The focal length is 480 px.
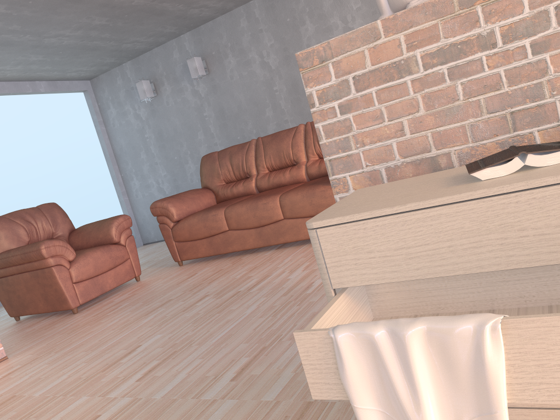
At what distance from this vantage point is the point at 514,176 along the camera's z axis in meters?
0.94

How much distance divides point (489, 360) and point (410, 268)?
0.29 meters

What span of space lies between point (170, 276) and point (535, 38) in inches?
140

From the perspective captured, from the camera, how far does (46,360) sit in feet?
9.17

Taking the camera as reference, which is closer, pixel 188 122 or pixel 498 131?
pixel 498 131

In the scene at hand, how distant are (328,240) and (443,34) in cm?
66

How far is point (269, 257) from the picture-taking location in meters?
3.82

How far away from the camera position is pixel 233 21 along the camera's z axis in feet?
18.4

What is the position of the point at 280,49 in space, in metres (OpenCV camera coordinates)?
(0.01, -1.79, 5.42)

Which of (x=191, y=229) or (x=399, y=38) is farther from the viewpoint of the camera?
(x=191, y=229)

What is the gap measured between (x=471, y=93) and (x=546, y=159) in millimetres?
405

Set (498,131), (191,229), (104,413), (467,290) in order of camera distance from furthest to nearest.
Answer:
(191,229) > (104,413) > (498,131) > (467,290)

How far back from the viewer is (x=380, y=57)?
1374mm

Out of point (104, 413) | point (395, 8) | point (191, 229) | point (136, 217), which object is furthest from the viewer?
point (136, 217)

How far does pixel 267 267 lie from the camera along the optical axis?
11.5ft

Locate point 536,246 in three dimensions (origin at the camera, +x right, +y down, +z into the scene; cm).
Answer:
(47, 7, 88)

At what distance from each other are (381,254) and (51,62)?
563 cm

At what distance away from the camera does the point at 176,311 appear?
304cm

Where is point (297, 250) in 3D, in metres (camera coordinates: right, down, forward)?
(0.14, 0.31, 3.80)

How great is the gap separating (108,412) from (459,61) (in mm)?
1745

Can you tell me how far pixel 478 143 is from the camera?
4.30 ft

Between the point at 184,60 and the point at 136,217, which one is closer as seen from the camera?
the point at 184,60

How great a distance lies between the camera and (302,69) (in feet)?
4.89
